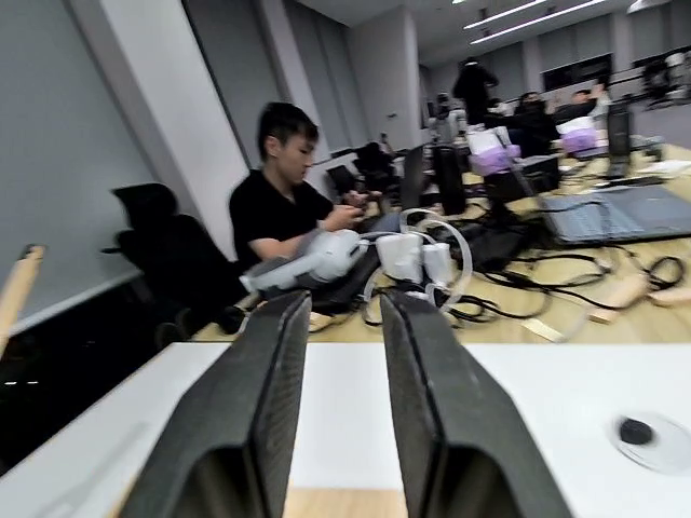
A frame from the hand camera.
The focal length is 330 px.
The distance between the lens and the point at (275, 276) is 72.9 centimeters.
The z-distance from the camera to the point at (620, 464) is 24.8 centimeters.
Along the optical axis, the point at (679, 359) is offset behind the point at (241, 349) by 24.7 centimeters.
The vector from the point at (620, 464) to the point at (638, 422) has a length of 4.7 centimeters.
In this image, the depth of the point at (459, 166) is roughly 104.5 centimeters.
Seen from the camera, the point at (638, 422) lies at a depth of 27.1 centimeters.
